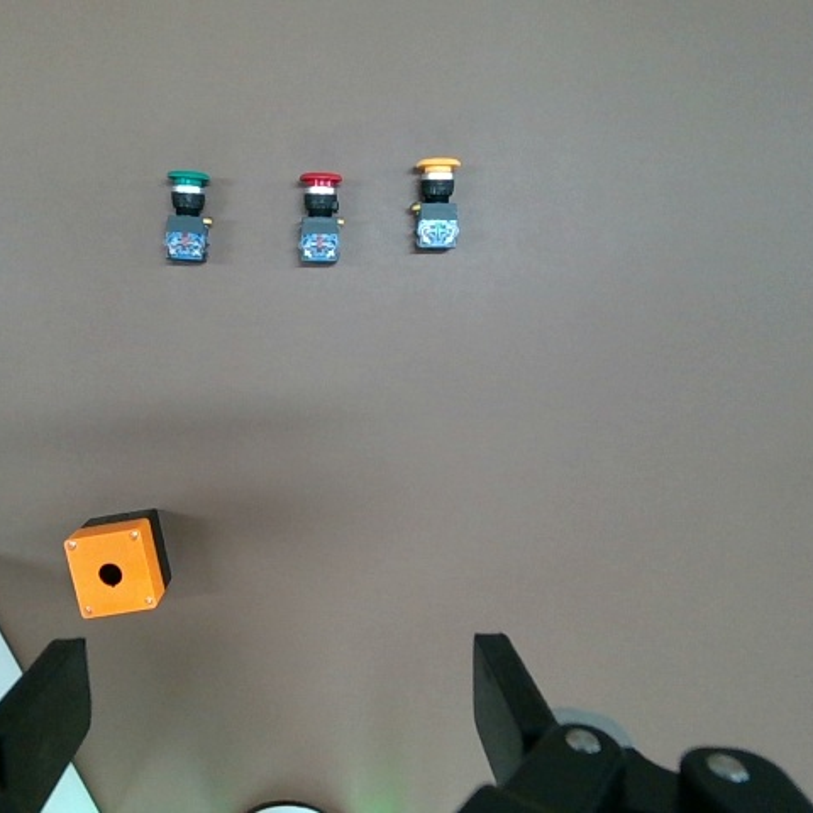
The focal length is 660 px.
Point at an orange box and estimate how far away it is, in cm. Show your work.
Position in the image: (119, 563)
Endpoints: (71, 574), (164, 555)
Apparent size = √((164 - 71)² + (574 - 555)²) = 95 px
Physical size ≈ 8.5 cm
Depth = focal length · physical size / apparent size = 660 · 8.5 / 95 = 59.1 cm
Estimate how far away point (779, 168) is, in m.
0.597
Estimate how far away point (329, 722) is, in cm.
69.3
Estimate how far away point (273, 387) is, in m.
0.634
